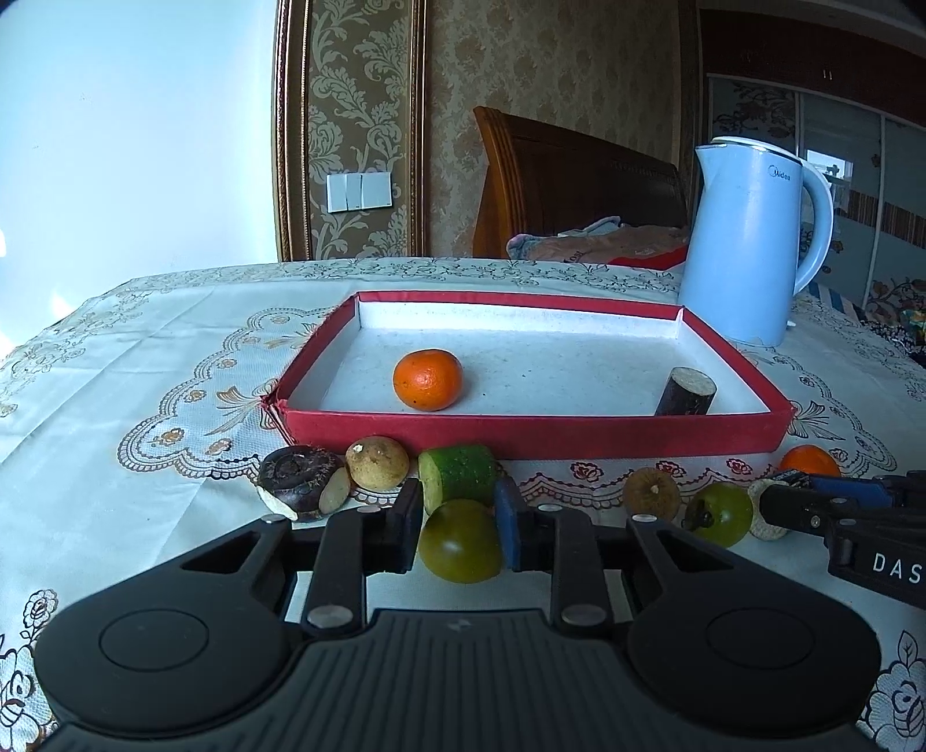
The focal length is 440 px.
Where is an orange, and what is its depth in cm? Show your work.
Pixel: (426, 377)
Opposite edges: (393, 380), (462, 380)
Apparent size = 462 - 393 = 69 px
Real size ≈ 4.3 cm
Distance = focal length · real size / apparent size = 440 · 4.3 / 69 = 27.4 cm
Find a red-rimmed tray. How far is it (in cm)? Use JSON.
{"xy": [567, 377], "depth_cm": 32.0}
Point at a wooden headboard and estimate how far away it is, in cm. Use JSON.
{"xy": [551, 179], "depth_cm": 133.7}
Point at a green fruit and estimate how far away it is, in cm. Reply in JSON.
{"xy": [458, 544], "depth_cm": 14.0}
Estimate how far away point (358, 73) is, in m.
0.808
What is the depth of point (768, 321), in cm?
40.5
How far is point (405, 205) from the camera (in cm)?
105.6
